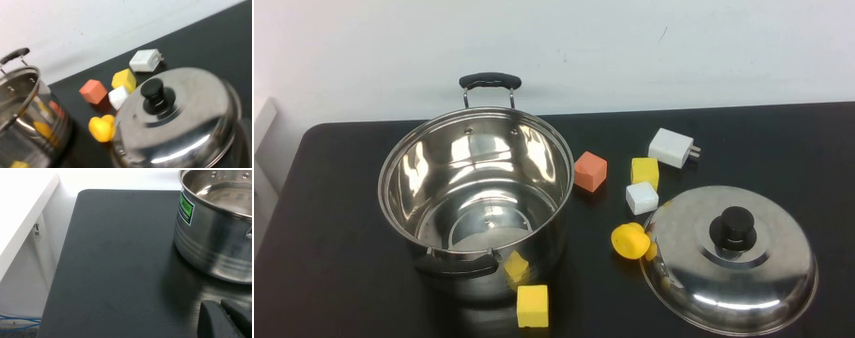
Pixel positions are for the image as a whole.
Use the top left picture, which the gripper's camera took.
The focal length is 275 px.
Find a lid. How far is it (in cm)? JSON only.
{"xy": [182, 118], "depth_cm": 39.0}
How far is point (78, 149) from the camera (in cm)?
49.3
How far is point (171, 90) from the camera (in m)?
0.436
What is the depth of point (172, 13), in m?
0.674
